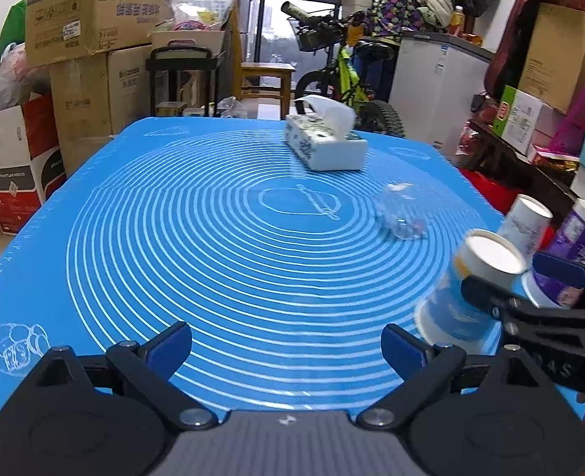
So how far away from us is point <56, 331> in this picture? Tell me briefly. Its depth is about 183 millimetres.
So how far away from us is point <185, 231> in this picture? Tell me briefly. Its depth is about 302 millimetres.
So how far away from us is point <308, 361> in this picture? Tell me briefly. Its depth is about 203 millimetres.
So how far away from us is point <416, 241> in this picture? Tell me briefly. Its depth is about 336 millimetres.
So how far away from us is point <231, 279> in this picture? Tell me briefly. Its depth is about 258 millimetres.
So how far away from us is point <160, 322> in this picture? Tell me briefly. Its depth is about 211 millimetres.
